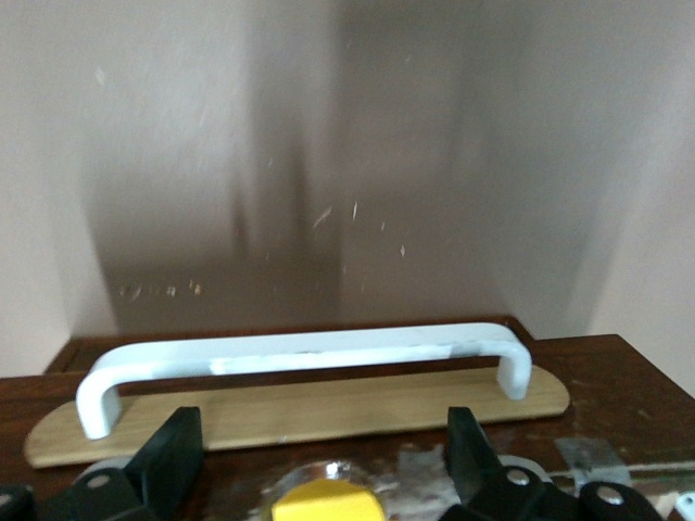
Input: please estimate depth for the block at (324, 505)
I need it in cm. Round it.
Output: Estimated at 13 centimeters.
Input: Distance of the handle at (305, 352) from the lens, in cm? Round it.
Output: It's 15 centimeters away.
Input: Is pixel (552, 454) nearer to the camera than pixel (392, 372), or the other way round?
Output: Pixel (552, 454) is closer to the camera.
Input: Which sits closer to the camera, pixel (616, 500) or pixel (630, 254), in this frame?
Output: I'd say pixel (616, 500).
